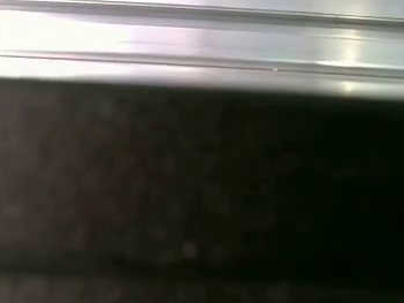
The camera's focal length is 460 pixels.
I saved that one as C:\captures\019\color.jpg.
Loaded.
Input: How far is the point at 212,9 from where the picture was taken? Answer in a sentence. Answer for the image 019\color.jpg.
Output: It's about 0.203 meters away.
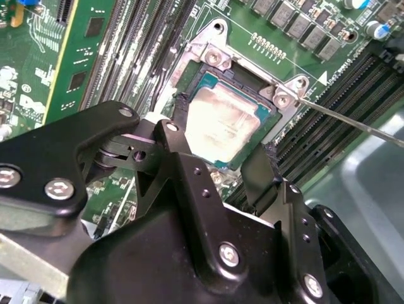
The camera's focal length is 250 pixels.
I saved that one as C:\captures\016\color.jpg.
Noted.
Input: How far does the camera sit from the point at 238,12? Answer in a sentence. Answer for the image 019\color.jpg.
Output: Its depth is about 0.204 meters.
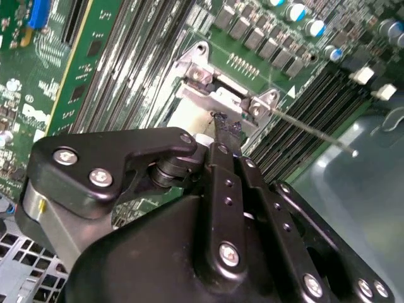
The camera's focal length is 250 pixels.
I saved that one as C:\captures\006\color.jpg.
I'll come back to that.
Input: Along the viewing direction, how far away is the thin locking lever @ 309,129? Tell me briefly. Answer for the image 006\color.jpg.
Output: Around 0.178 meters.
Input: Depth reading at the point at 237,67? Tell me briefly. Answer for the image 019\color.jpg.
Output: About 0.204 meters.
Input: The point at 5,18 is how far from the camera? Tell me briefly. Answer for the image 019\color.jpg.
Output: Around 0.199 meters.
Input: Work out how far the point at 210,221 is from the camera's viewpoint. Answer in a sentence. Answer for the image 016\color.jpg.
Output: I'd estimate 0.069 meters.
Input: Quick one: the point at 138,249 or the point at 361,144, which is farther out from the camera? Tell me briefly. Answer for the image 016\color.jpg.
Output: the point at 361,144
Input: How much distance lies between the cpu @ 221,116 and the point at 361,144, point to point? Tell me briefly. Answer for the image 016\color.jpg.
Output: Around 0.097 meters, point to point.
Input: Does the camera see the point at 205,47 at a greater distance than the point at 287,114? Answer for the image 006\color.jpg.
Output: no
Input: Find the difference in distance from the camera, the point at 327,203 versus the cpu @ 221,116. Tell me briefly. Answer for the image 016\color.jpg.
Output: Around 0.022 meters, I think.
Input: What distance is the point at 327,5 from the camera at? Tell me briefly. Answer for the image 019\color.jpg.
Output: About 0.205 meters.
